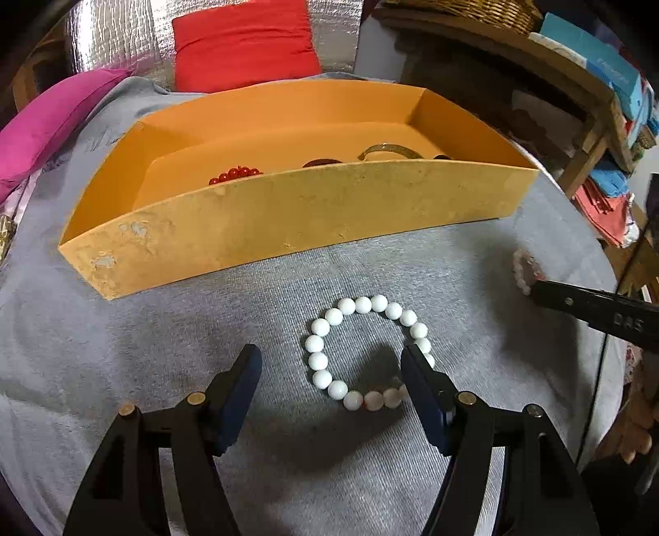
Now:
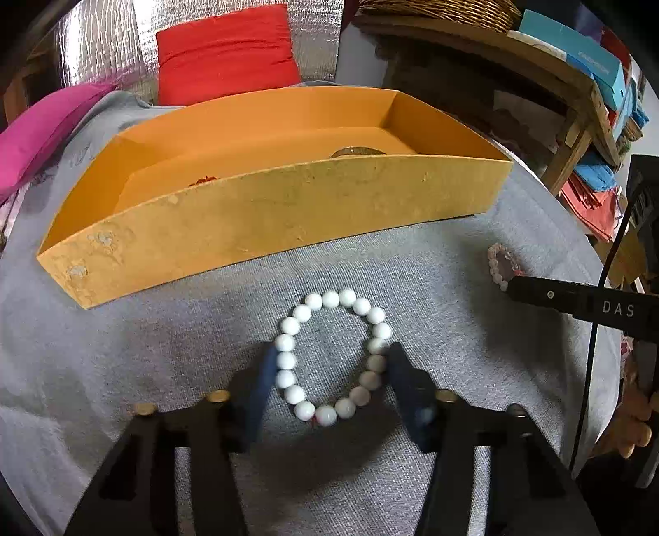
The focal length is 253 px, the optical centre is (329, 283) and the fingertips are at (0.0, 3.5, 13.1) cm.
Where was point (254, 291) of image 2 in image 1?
[297, 287]
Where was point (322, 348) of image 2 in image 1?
[365, 346]
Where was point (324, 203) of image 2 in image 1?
[370, 203]
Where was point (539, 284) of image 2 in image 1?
[559, 290]
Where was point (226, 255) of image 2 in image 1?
[267, 249]
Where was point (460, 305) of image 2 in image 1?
[488, 307]
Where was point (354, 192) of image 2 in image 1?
[399, 194]
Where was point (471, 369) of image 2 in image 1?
[496, 368]
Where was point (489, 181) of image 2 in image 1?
[517, 188]
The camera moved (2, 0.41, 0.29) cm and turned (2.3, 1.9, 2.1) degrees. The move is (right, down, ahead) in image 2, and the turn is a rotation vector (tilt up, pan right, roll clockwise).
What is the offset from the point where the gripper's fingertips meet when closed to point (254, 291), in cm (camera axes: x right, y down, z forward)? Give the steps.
In image 1: (297, 287)
Lens distortion: small
Corrected for the turn = (297, 287) rotated by (-2.3, -1.9, -2.1) degrees = (289, 299)
Shift in x = 289 - 254 = 35 px
Pixels from centre = 289 - 329 = -40 px
Depth = (focal length * move right - pixels from centre * move ahead) / shift = (253 * 2 - (-40) * 0.29) / 35 = (506 - (-11.6)) / 35 = 517.6 / 35 = 14.8 cm
Right of the camera = (x - centre x) * depth / focal length = (254 - 329) * 14.8 / 253 = -4.4 cm
Down from the camera = (y - centre y) * depth / focal length = (291 - 283) * 14.8 / 253 = 0.5 cm
Offset = (right, down, depth) - fingertips = (-4.4, 0.5, 14.8) - (0.0, 3.5, 13.1) = (-4.4, -3.0, 1.7) cm
Is that point where the fingertips would close? no
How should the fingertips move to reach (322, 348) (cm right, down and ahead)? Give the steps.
In image 1: (365, 346)
Lens distortion: small
Corrected for the turn = (365, 346) rotated by (-2.3, -1.9, -2.1) degrees = (359, 355)
Shift in x = 359 - 322 = 37 px
Pixels from centre = 359 - 329 = 30 px
Depth = (focal length * move right - pixels from centre * move ahead) / shift = (253 * 2 - 30 * 0.29) / 37 = (506 - 8.7) / 37 = 497.3 / 37 = 13.4 cm
Right of the camera = (x - centre x) * depth / focal length = (322 - 329) * 13.4 / 253 = -0.4 cm
Down from the camera = (y - centre y) * depth / focal length = (348 - 283) * 13.4 / 253 = 3.4 cm
Offset = (right, down, depth) - fingertips = (-0.4, 3.4, 13.4) - (0.0, 3.5, 13.1) = (-0.4, -0.1, 0.3) cm
Is that point where the fingertips would close? yes
